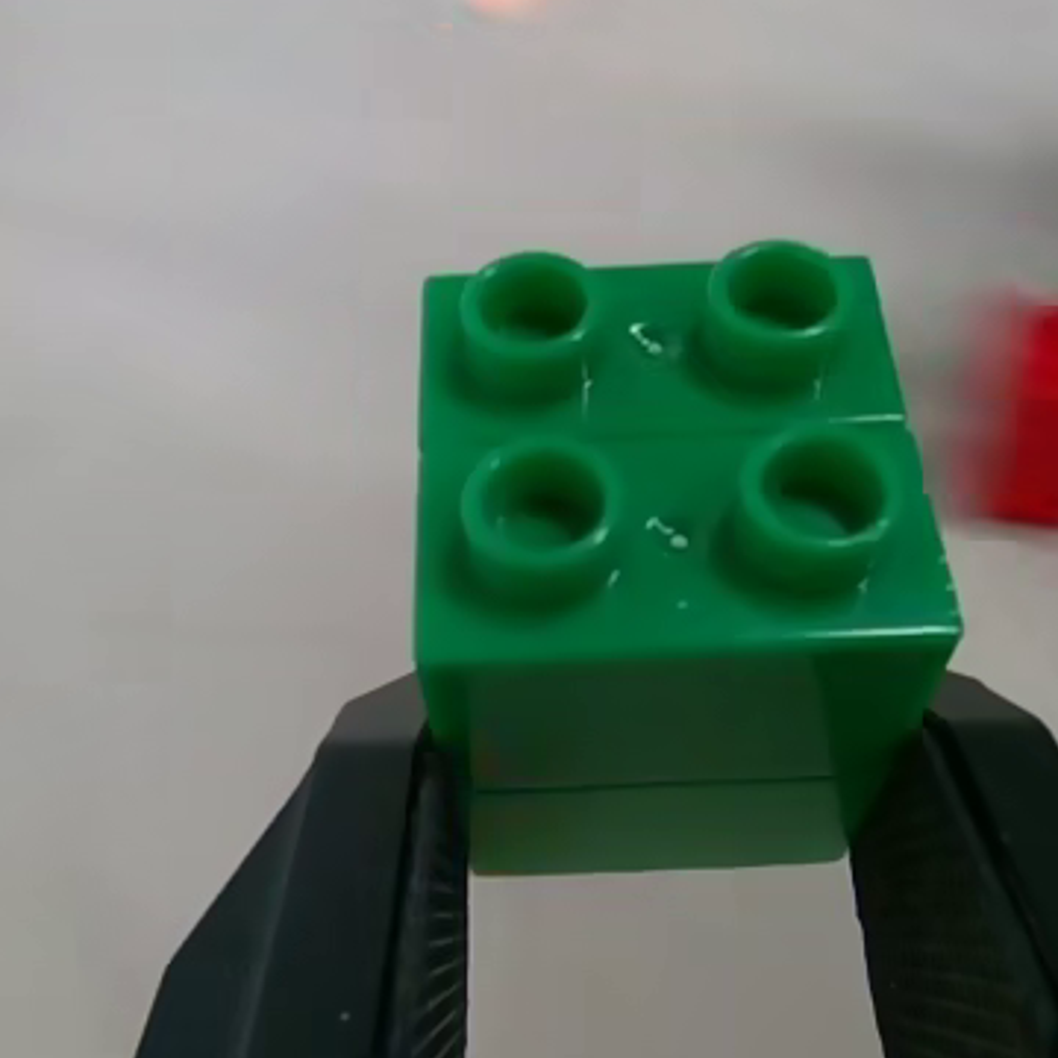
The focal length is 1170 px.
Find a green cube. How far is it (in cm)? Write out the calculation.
Position in the image: (686, 603)
Opposite edges: (417, 567), (940, 546)
Span in the image = √((940 − 417)² + (567 − 546)²) = 523 px
True span ≈ 3.4 cm
Distance from the camera = focal length × true span ÷ span in the image = 1170 × 3.4 ÷ 523 = 7.6 cm
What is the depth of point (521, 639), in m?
0.074
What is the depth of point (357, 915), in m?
0.066
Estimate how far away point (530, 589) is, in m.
0.073
